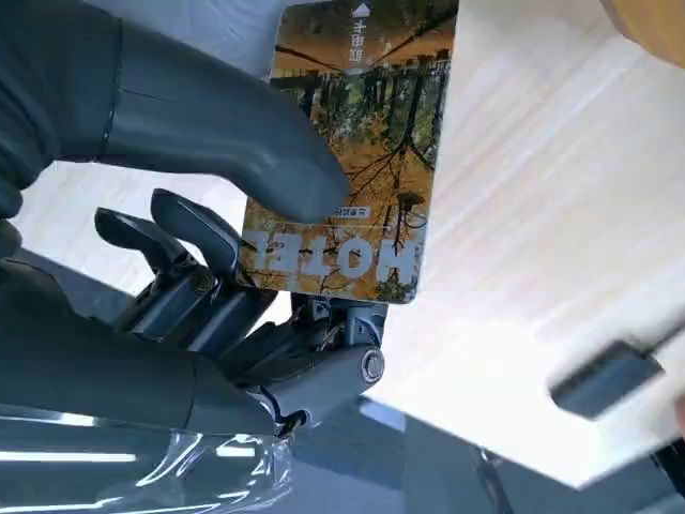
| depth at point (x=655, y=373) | 34 cm |
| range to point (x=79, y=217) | 21 cm |
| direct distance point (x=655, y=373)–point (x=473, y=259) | 19 cm |
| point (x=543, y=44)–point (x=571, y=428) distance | 33 cm |
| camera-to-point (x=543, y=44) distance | 19 cm |
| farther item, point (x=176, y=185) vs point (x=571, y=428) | point (x=571, y=428) |
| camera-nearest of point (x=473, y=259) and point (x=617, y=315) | point (x=473, y=259) |
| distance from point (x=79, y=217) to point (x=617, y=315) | 33 cm |
